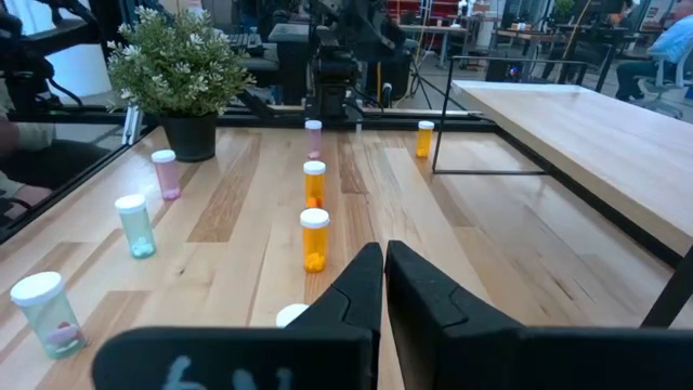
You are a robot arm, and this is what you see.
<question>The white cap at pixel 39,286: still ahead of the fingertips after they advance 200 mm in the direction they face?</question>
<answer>no</answer>
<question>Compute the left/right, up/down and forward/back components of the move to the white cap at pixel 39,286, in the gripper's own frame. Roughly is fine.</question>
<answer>The gripper should go 22 cm to the left, 8 cm down and 10 cm forward.</answer>
